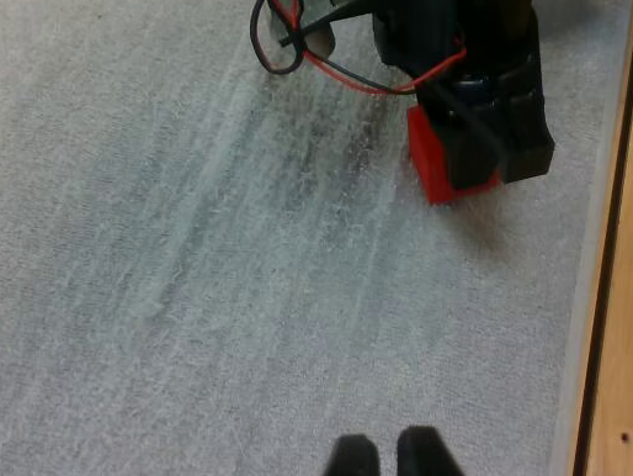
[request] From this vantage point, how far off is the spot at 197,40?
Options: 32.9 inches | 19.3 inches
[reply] 19.3 inches
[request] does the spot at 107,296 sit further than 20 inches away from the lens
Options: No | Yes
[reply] No
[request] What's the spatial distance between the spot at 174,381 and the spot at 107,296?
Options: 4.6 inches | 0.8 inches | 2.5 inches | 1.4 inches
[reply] 2.5 inches
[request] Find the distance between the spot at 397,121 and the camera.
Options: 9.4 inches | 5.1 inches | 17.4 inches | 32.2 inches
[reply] 17.4 inches
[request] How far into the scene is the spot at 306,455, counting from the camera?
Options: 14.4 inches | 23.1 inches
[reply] 14.4 inches
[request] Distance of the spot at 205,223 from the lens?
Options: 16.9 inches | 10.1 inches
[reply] 16.9 inches
